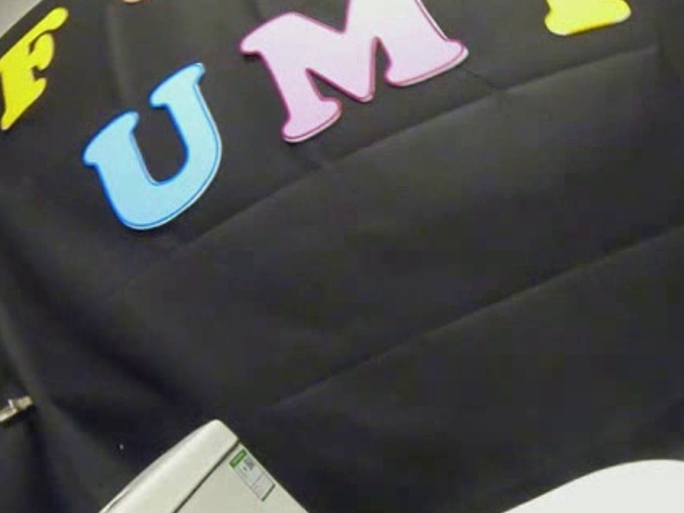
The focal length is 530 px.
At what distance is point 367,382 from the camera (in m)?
0.90

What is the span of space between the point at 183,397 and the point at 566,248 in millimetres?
786

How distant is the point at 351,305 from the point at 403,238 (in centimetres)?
15.3

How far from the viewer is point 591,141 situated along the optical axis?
0.78 m

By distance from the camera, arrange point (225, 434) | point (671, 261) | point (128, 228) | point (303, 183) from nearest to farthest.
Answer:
point (225, 434), point (671, 261), point (303, 183), point (128, 228)

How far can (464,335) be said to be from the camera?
851 mm

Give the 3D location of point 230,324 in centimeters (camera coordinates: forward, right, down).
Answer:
(96.0, -20.9, 13.0)

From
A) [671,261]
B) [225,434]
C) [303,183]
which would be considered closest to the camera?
[225,434]

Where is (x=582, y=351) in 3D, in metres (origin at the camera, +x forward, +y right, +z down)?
(0.805, 0.400, 0.180)

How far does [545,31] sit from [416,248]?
1.569 feet

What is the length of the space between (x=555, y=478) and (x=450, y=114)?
2.543ft

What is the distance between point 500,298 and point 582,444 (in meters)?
0.35

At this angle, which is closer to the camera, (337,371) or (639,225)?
(639,225)

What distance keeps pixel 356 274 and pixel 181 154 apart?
1.469 feet

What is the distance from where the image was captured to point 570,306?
0.80m

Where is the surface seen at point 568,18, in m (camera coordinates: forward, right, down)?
(0.775, 0.327, -0.490)

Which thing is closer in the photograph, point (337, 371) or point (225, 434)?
point (225, 434)

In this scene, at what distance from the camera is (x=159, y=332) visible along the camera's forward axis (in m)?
1.00

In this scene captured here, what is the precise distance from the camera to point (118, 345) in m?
1.03

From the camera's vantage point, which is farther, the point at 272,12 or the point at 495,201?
the point at 272,12

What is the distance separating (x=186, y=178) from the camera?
98.0cm

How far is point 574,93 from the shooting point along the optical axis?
778 millimetres

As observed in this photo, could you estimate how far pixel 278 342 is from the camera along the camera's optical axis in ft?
3.07
